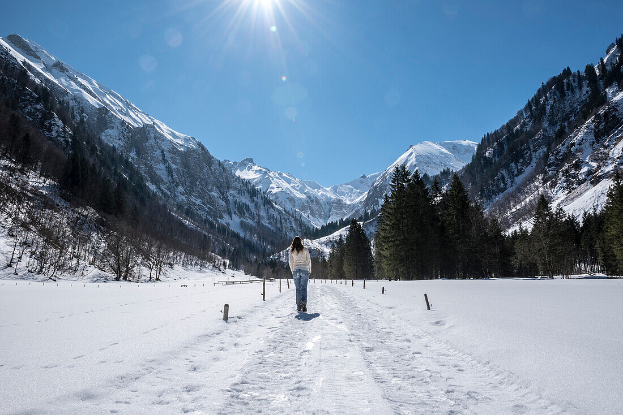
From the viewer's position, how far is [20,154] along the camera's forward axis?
79.5m

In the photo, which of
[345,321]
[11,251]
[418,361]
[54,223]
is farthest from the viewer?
[54,223]

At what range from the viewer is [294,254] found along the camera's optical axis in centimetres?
1095

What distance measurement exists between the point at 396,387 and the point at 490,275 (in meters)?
59.4

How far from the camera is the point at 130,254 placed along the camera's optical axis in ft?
176

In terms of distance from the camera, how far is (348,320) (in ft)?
31.2

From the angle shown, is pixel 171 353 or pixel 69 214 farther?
pixel 69 214

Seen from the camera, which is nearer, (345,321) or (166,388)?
(166,388)

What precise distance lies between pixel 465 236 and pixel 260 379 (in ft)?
122

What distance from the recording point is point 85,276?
43.2 metres

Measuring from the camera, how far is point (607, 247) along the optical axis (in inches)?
1699

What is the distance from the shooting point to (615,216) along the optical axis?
34219 mm

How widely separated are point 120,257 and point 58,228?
44.0 ft

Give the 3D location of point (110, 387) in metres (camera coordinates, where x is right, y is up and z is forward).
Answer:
(-3.07, -2.75, 3.96)

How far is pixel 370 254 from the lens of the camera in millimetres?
73250

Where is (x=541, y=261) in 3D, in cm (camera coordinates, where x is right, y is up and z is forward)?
(3728, -876, 4188)

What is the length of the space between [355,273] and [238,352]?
202ft

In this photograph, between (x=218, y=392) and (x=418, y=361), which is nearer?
(x=218, y=392)

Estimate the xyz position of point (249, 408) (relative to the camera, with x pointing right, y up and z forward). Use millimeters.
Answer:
(-858, -2784, 3576)

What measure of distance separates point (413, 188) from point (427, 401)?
3567cm

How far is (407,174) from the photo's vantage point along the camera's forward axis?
38.2 metres

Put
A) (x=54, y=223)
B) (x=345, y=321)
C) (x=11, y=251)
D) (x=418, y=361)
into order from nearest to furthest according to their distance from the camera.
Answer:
(x=418, y=361)
(x=345, y=321)
(x=11, y=251)
(x=54, y=223)

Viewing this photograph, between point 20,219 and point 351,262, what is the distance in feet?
225
